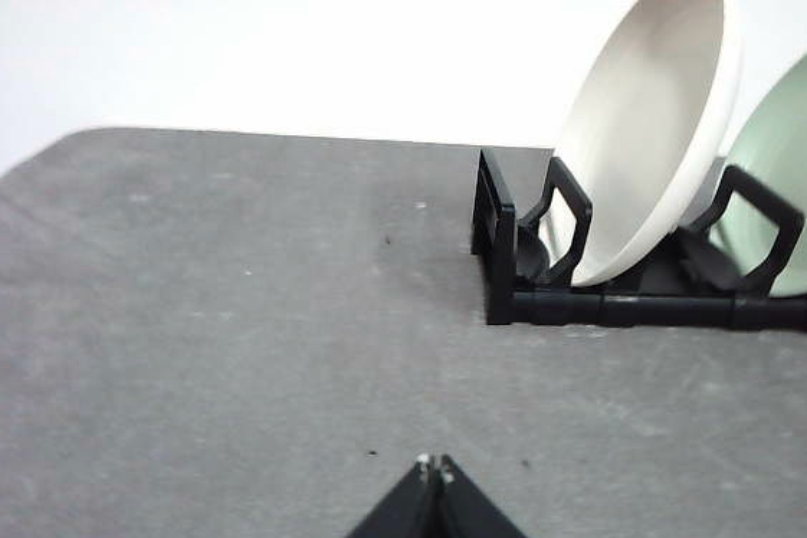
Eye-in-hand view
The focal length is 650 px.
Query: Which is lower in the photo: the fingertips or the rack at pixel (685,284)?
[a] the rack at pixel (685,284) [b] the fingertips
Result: [b]
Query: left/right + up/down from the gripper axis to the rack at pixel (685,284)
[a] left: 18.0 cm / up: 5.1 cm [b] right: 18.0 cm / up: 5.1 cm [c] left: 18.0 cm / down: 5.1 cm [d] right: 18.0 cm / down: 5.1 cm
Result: [d]
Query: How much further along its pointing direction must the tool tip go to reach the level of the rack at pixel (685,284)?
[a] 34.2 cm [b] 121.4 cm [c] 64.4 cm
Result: [a]
